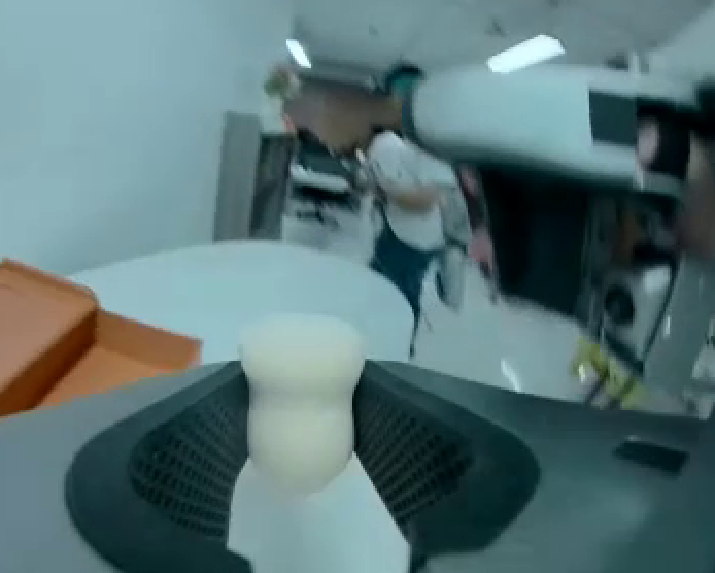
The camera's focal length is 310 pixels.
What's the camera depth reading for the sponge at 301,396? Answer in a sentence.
The depth is 9.4 centimetres.
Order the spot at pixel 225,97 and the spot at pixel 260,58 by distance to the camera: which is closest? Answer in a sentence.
The spot at pixel 225,97 is closest.
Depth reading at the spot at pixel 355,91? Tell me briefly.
371.8 centimetres from the camera.
